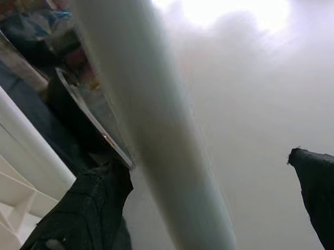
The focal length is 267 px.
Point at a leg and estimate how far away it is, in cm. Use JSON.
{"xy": [148, 128], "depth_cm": 9.1}
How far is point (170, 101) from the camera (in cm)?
9.0
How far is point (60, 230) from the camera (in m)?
0.063
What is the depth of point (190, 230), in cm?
11.0
